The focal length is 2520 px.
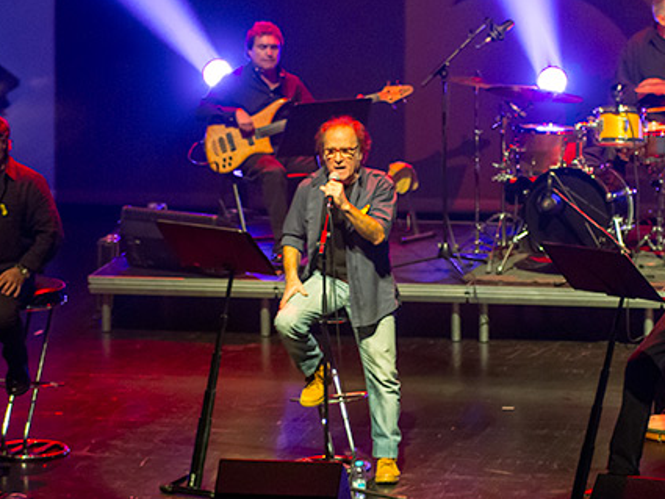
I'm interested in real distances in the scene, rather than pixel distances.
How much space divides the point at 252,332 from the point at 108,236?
79.2 inches

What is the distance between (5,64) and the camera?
26.3 meters

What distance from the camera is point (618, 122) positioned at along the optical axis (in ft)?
57.8

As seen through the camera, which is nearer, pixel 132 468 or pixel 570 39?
pixel 132 468

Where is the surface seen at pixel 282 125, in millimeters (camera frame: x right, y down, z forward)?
(-365, -901, 18396)

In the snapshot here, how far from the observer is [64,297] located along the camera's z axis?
1279 centimetres

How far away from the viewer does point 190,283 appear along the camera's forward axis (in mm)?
16859

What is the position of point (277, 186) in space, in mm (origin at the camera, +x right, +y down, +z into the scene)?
(-392, -448, 18054)

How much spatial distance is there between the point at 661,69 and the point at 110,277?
453cm

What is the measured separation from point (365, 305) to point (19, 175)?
2133mm

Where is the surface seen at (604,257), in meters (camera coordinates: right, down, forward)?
(1.05, 0.03, 9.70)

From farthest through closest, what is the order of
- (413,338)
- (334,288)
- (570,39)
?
(570,39) → (413,338) → (334,288)

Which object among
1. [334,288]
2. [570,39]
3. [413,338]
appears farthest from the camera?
[570,39]

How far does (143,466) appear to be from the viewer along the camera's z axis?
11.6 meters

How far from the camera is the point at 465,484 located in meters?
11.1

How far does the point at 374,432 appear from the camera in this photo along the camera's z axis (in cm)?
1117

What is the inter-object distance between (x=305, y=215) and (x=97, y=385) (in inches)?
129

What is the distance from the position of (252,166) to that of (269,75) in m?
0.70

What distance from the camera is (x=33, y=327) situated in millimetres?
17364

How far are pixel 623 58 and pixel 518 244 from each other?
1703 millimetres

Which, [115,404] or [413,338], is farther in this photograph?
[413,338]

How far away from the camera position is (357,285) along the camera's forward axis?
11084mm

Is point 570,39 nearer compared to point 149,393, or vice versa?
point 149,393
